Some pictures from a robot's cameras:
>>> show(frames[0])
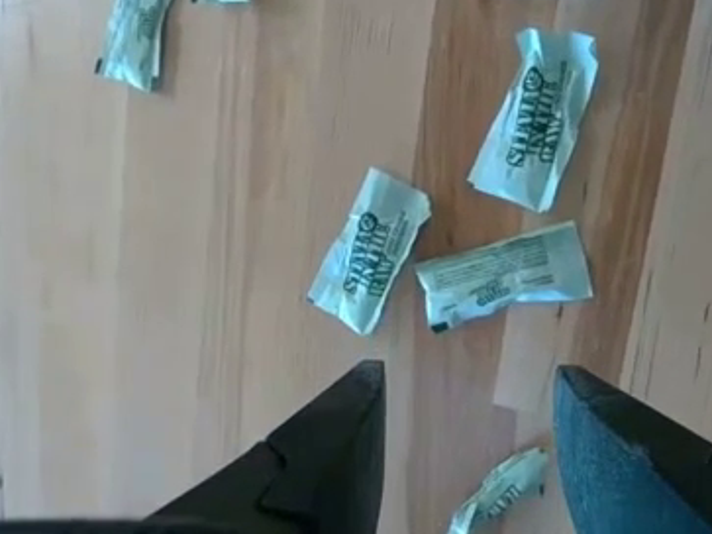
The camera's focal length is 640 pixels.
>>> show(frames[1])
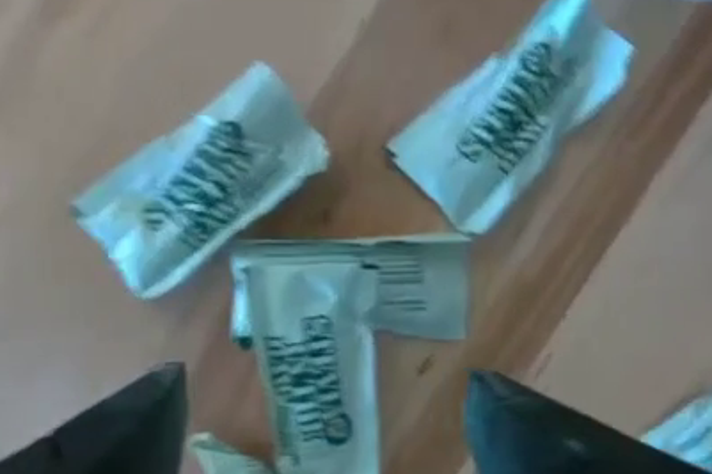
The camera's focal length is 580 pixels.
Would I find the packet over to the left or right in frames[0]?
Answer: right
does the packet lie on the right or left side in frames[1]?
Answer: left
